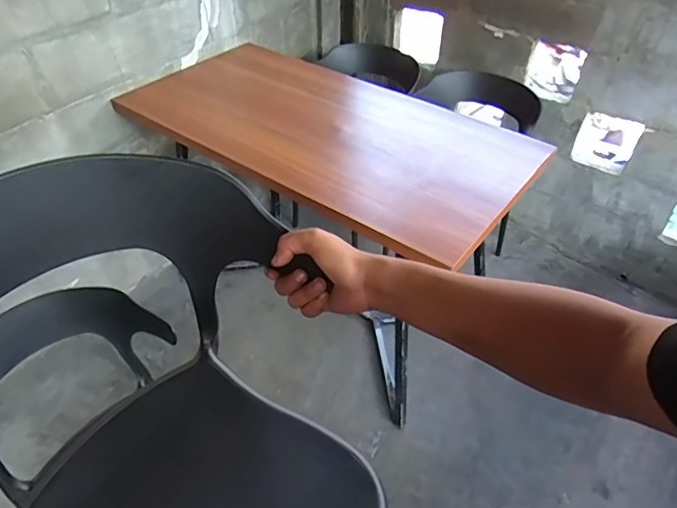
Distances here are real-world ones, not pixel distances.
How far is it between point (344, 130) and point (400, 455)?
977mm

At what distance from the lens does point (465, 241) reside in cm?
109.0

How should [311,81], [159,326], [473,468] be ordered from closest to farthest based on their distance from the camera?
[159,326] → [473,468] → [311,81]

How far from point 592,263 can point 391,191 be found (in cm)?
143.2

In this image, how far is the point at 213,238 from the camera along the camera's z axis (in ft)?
1.765

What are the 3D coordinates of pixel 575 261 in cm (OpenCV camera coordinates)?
(107.6, 3.2, 226.0)

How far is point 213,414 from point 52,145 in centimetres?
127.7

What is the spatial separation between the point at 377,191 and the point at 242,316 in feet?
2.592

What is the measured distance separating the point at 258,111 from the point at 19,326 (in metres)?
0.899

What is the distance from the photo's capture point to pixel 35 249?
0.478 m

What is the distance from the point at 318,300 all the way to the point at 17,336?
765 millimetres

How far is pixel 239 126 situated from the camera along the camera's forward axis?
1467 millimetres

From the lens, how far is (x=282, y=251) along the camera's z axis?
1.636 feet

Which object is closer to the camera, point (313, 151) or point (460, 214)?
point (460, 214)

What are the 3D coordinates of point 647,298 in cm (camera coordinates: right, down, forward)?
(131.5, 19.0, 212.1)

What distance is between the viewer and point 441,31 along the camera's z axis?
6.597 ft

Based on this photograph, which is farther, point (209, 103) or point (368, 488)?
point (209, 103)

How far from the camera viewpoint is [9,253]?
1.523 ft

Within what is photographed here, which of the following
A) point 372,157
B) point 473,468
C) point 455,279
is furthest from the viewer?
point 473,468

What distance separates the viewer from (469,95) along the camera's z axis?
1880 mm

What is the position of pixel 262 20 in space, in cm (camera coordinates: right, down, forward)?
(-30.5, -93.4, 199.6)

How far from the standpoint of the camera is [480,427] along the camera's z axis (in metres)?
1.608

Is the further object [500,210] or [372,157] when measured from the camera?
[372,157]
